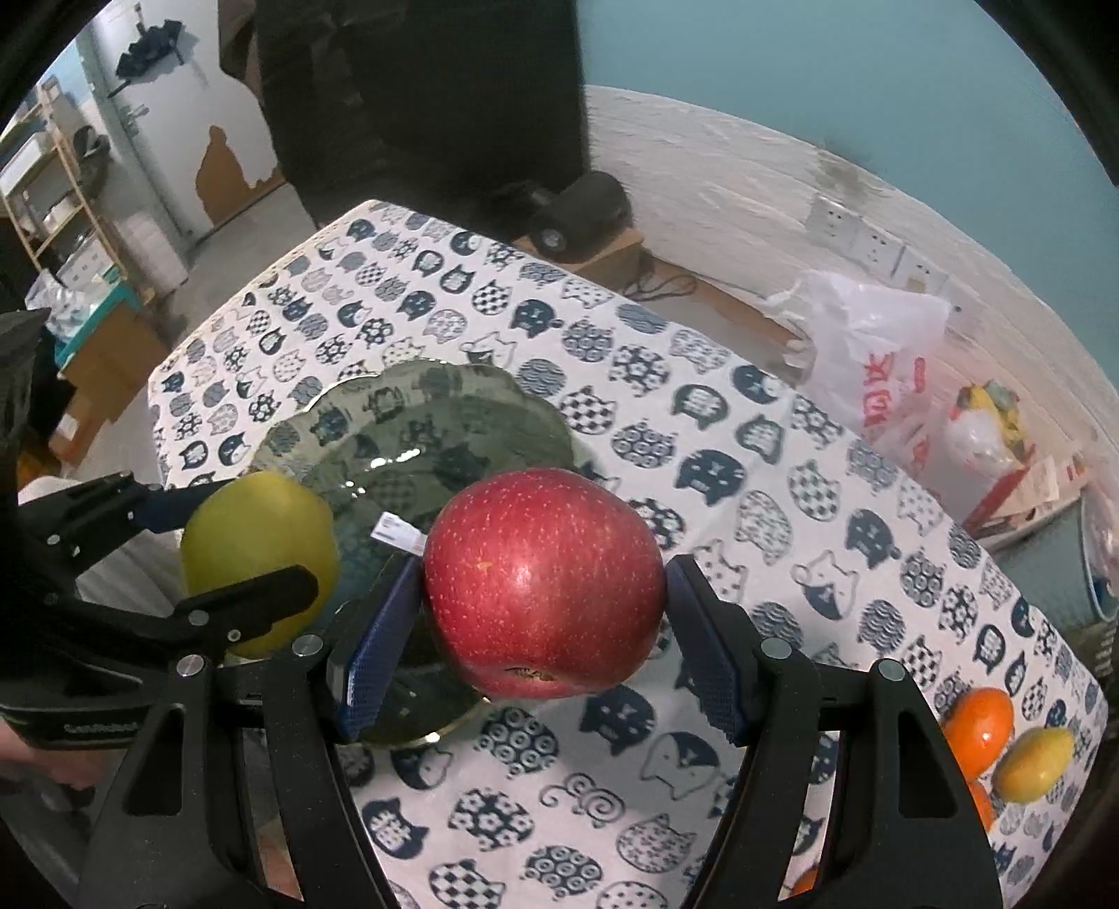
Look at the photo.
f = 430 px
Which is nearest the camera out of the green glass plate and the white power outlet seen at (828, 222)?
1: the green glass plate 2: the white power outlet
1
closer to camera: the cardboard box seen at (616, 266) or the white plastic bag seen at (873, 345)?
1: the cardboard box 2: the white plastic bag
2
